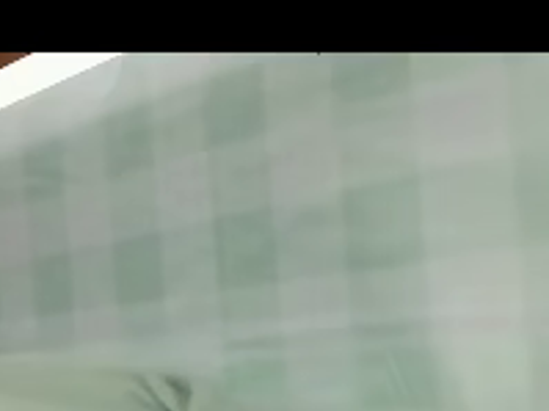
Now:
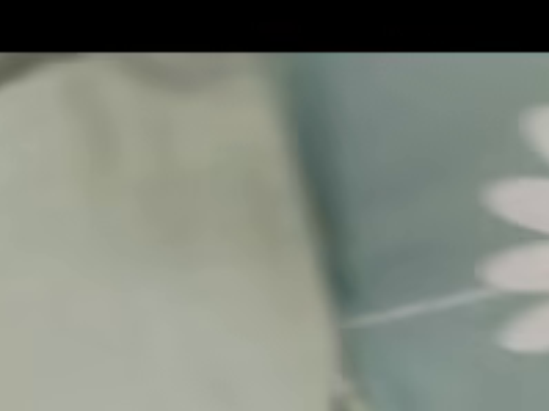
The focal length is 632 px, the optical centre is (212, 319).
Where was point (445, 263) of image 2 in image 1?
out of view
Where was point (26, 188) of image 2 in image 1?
out of view
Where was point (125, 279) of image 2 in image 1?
out of view
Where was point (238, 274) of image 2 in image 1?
out of view
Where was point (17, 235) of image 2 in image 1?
out of view
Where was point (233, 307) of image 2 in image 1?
out of view
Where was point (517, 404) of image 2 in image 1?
out of view
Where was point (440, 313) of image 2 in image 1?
out of view
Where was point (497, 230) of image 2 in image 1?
out of view
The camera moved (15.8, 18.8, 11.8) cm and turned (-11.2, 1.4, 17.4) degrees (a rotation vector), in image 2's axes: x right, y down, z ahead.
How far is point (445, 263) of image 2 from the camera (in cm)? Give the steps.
Same point in image 1: out of view, so can't triangulate
Estimated depth ≈ 18.1 cm
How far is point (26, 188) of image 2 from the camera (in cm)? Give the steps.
Same point in image 1: out of view, so can't triangulate
Estimated depth ≈ 26.2 cm
